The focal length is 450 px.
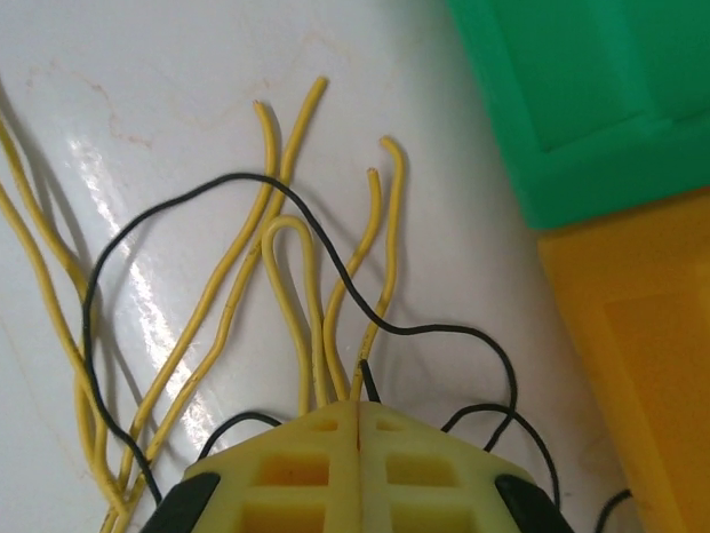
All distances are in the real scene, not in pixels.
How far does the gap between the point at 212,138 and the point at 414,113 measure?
0.055 m

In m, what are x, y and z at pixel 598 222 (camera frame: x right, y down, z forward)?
(0.047, -0.008, 0.086)

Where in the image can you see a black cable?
(422, 329)

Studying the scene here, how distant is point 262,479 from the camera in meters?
0.069

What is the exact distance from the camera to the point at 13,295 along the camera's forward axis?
4.68 inches

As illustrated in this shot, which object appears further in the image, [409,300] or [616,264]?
[409,300]

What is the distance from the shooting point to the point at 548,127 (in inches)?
3.49

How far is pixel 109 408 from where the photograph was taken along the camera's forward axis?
12.2 cm

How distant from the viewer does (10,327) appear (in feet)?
0.392

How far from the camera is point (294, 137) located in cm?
11.8

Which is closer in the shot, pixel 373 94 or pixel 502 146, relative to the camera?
pixel 502 146

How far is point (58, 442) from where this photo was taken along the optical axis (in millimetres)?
122

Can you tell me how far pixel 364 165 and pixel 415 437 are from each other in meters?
0.074

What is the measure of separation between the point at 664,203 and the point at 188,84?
11.3 centimetres

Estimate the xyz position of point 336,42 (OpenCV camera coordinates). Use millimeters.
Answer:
(-5, -60, 120)

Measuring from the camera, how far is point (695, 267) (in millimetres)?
77

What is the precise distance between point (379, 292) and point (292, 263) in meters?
0.025
